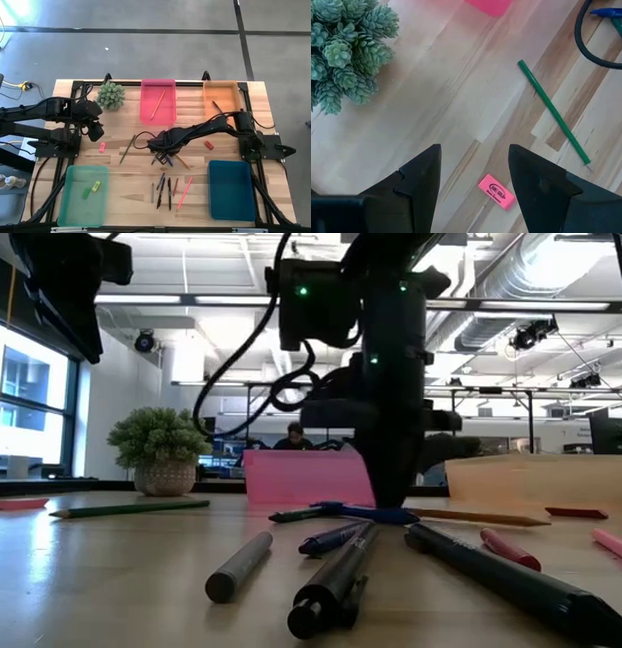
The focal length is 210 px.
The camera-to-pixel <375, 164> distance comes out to 26.8 centimeters.
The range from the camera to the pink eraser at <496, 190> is 26.7 centimeters.
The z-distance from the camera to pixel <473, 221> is 26.5 centimeters.
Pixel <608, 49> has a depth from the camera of 29.9 centimeters.
